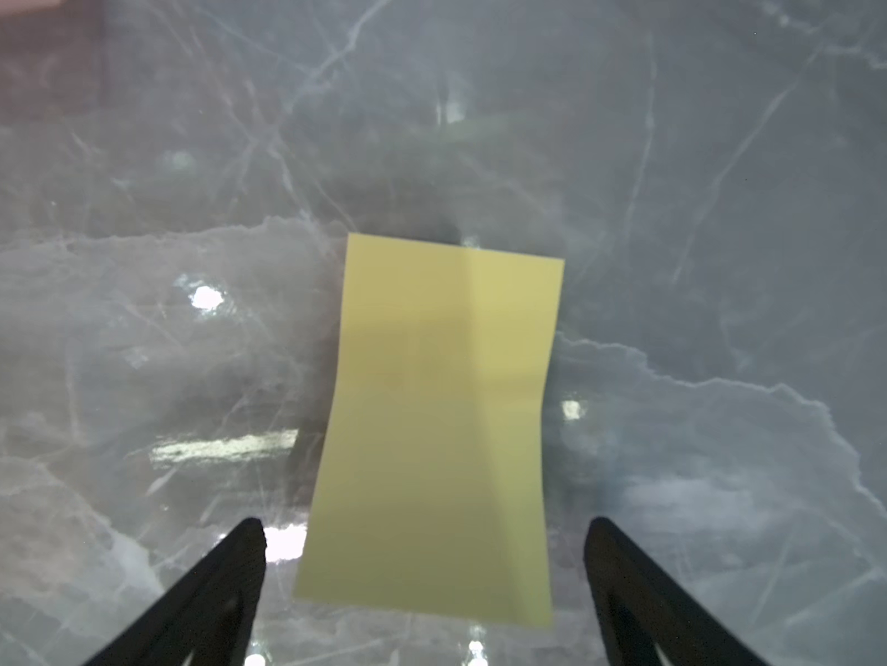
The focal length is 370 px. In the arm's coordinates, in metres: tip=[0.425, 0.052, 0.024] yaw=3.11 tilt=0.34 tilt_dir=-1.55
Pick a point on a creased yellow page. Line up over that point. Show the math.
Creased yellow page: pixel (434, 427)
Spot straight below the gripper: (428, 538)
Error right in the picture ≈ 0.001 m
Error up in the picture ≈ 0.028 m
Picture right, in the arm's axes = (cos(yaw), sin(yaw)) = (cos(3.11), sin(3.11)) = (-1.000, 0.032)
Picture up, in the arm's axes = (-sin(yaw), cos(yaw)) = (-0.032, -1.000)
Move = error right × picture right + error up × picture up = 0.001 × (-1.000, 0.032) + 0.028 × (-0.032, -1.000) = (-0.002, -0.028) m
Goal = tip + move = (0.425, 0.052) + (-0.002, -0.028) = (0.423, 0.024) m
Length of the move = √((-0.002)² + (-0.028)²) = 0.028 m
Already lined up (within 0.02 m)? 0.028 ≥ 0.02, so no
